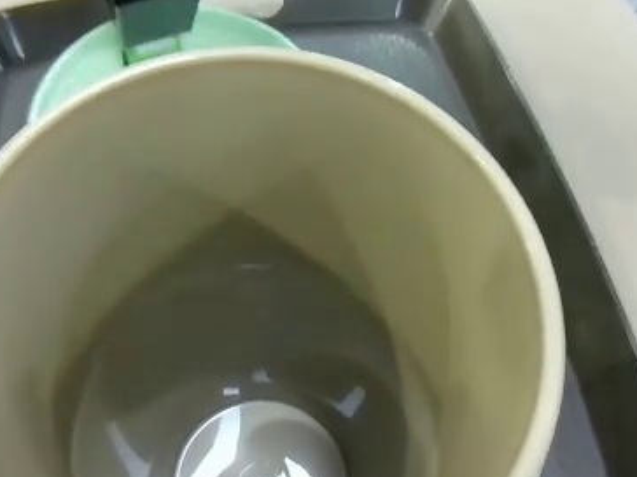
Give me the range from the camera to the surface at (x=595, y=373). ~0.25 m
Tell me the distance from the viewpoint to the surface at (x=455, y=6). ~0.34 m
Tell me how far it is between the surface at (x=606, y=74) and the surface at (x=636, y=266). ~0.14 m
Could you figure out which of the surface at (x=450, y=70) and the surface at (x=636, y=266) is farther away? The surface at (x=450, y=70)
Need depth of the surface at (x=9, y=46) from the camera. ~0.32 m
